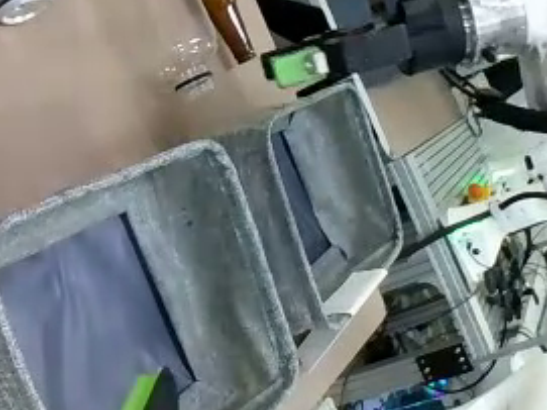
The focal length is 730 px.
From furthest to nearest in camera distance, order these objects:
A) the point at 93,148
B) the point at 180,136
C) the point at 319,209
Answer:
1. the point at 319,209
2. the point at 180,136
3. the point at 93,148

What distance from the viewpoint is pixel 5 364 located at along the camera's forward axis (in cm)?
36.3

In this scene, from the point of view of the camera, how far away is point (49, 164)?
1.898 feet

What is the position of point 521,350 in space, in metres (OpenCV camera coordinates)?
(0.719, 0.424, 2.017)

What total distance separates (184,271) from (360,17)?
1326 mm

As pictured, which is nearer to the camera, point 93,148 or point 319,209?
point 93,148

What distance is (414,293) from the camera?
6.988 ft

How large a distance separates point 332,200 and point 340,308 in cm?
21.5

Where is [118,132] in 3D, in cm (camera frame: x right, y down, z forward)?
(-14.5, -6.7, 66.8)

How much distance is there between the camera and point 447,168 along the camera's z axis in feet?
7.193

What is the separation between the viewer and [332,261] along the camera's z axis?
0.904 m

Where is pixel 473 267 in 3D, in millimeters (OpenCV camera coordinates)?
(582, 183, 2079)

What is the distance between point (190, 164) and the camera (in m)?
0.596

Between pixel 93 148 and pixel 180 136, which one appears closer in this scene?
pixel 93 148

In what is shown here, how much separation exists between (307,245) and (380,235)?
11.2cm

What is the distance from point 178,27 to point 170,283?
34.4cm

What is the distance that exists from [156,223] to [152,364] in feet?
0.385

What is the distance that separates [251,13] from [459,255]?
48.73 inches

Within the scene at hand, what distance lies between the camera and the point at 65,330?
527mm

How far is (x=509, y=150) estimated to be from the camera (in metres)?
2.591

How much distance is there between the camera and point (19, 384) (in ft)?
1.186

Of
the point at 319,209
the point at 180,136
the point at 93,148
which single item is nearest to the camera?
the point at 93,148
